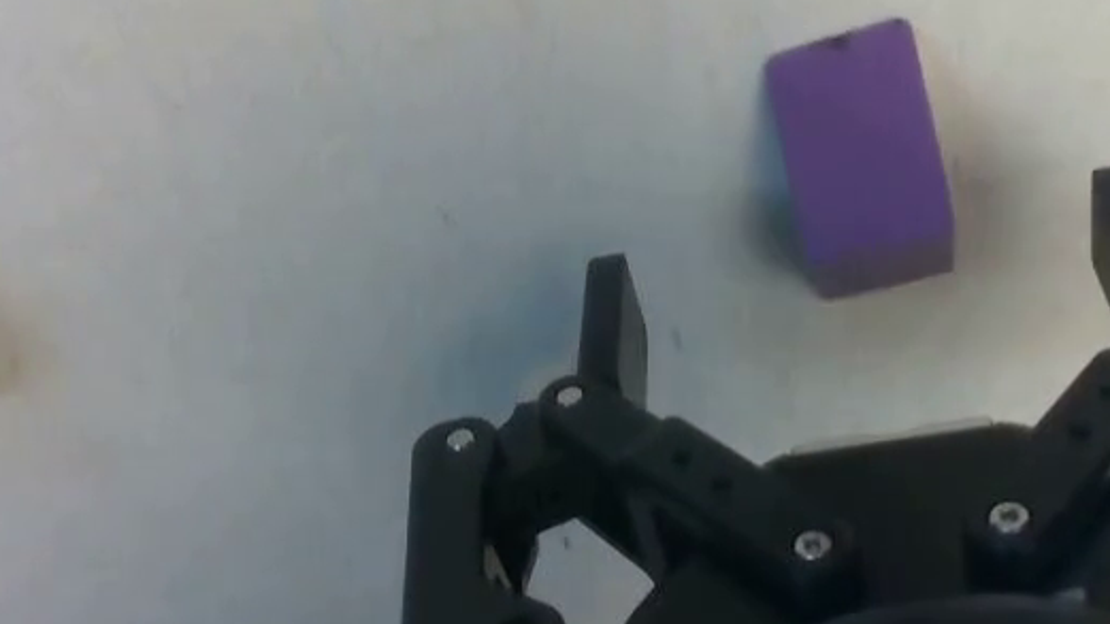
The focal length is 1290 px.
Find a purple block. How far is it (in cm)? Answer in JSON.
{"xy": [849, 94], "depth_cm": 23.9}
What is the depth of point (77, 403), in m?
0.30
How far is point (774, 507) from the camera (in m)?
0.14
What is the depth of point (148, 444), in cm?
31.3
